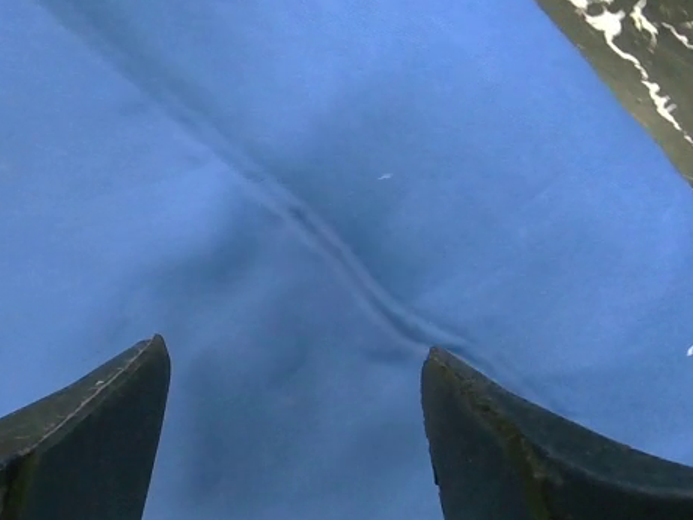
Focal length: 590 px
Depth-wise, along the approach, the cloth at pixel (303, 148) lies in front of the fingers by 49 mm.
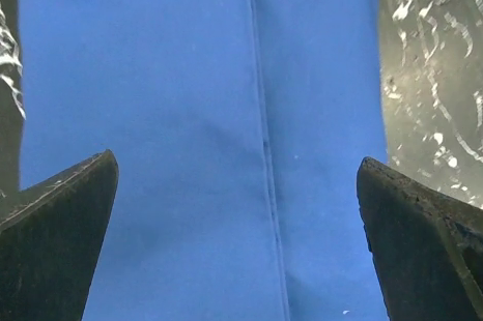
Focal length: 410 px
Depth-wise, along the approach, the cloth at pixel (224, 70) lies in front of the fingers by 112 mm.
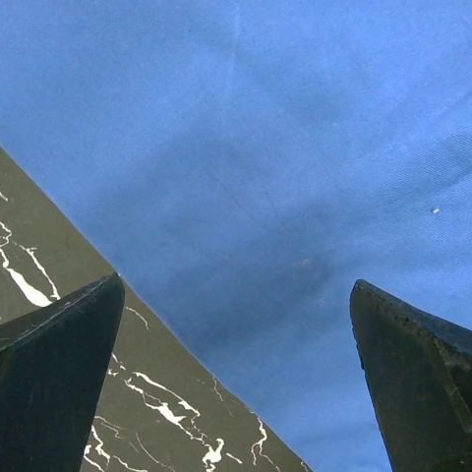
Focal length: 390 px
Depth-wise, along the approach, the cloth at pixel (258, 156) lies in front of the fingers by 41 mm.
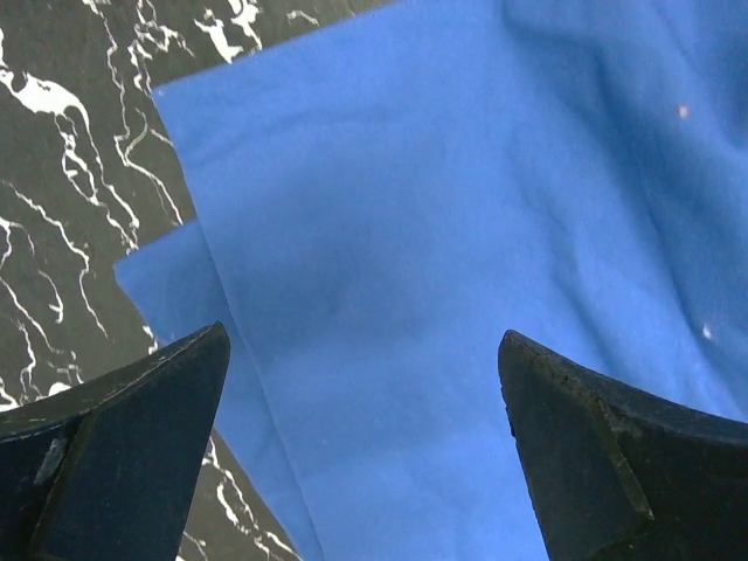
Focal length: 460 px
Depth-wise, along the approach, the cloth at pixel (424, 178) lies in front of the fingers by 78 mm.
